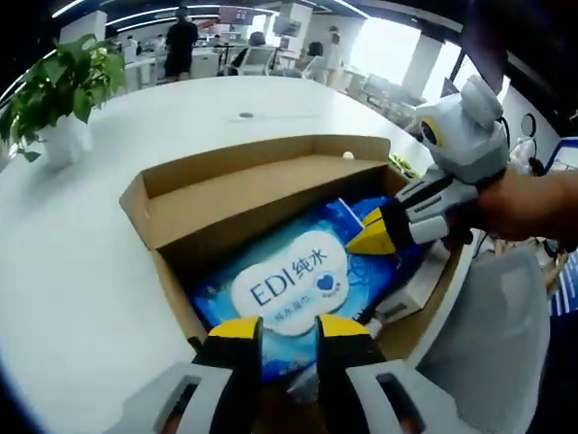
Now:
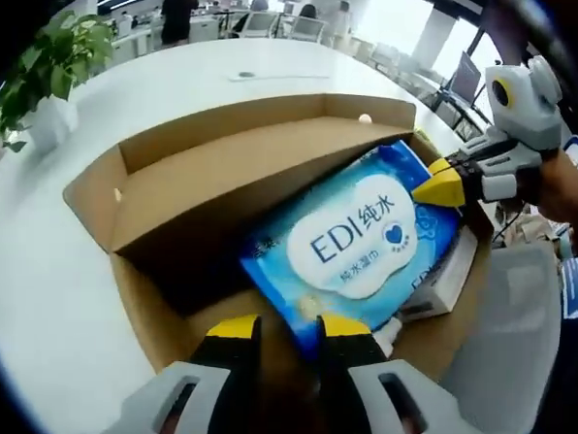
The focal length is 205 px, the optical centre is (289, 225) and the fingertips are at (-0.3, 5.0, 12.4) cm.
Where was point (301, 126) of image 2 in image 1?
[292, 165]
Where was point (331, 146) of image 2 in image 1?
[314, 181]
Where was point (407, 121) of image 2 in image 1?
[383, 156]
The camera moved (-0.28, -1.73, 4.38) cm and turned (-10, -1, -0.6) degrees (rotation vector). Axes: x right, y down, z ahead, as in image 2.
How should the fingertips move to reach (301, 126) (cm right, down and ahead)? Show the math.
Same point in image 1: (292, 165)
Lens distortion: small
Without the rotation = (292, 165) rotated by (10, 1, 0.6) degrees = (297, 124)
Disparity in x = 297 − 301 = -4 px, too small to triangulate
Depth by eye ≈ 22.1 cm
Right of the camera ≈ 1.3 cm
Down from the camera ≈ -11.6 cm
Offset = (right, down, depth) − fingertips = (1.3, -11.6, 22.1) − (-0.3, 5.0, 12.4) = (1.6, -16.6, 9.7) cm
Between the fingers? no
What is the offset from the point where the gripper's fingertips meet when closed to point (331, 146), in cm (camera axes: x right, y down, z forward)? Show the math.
Same point in image 1: (314, 181)
Lens distortion: too large to triangulate
Depth by eye ≈ 14.2 cm
Right of the camera ≈ 3.1 cm
Down from the camera ≈ -5.9 cm
Offset = (right, down, depth) − fingertips = (3.1, -5.9, 14.2) − (-0.3, 5.0, 12.4) = (3.4, -10.9, 1.8) cm
Between the fingers? no
